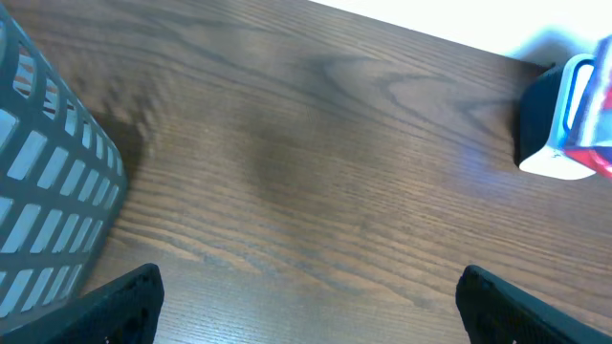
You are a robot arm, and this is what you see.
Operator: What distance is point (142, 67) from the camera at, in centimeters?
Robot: Depth: 35.5 cm.
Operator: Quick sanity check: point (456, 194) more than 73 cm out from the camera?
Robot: No.
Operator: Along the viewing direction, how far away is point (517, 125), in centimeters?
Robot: It's 41.4 cm away.
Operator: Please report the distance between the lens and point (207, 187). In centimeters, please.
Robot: Around 32.8 cm.
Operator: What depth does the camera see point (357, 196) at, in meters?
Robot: 0.352 m or so.
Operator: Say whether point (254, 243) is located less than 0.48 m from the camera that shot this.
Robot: Yes.
